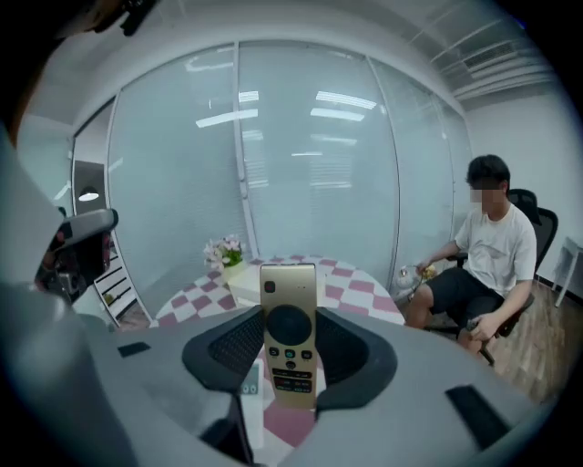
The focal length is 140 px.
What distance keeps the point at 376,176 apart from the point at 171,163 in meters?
1.293

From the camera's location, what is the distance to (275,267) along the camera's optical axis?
4.06 inches

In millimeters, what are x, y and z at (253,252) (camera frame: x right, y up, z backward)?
(-224, -84, -787)

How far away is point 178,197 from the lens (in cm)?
64.6

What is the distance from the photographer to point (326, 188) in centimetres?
77.7

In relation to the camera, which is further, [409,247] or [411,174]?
[409,247]

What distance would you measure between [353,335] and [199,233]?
34.40 inches

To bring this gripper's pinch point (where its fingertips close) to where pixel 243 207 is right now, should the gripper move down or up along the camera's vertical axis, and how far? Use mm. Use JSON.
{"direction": "up", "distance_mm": 220}

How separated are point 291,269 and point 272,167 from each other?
2.437 feet

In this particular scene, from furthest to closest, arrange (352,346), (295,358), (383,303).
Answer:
(383,303) → (295,358) → (352,346)

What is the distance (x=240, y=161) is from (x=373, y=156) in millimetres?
844

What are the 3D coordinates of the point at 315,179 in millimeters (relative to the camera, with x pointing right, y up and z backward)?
(138, 341, -756)

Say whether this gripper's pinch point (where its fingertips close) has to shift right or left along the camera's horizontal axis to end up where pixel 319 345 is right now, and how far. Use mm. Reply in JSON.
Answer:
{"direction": "right", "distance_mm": 29}

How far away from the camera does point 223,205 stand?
0.708 metres

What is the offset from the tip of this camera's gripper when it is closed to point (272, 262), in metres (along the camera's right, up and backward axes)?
(-0.093, -0.075, -0.607)

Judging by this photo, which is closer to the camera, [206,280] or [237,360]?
[237,360]

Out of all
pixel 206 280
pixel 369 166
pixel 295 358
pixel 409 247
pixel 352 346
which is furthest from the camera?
pixel 409 247

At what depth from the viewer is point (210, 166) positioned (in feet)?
2.119

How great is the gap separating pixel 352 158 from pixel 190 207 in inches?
40.18

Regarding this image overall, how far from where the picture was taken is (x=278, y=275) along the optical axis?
0.336 feet

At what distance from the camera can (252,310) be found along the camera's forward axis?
0.315 feet

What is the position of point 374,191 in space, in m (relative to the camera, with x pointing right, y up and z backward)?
(0.562, 0.318, -0.824)

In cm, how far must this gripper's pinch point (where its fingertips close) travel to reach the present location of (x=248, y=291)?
24.4

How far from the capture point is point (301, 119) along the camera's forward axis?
0.663 metres

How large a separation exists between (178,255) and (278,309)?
0.939 meters

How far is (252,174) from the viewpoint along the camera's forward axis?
0.702 metres

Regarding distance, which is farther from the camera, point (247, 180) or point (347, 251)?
point (347, 251)
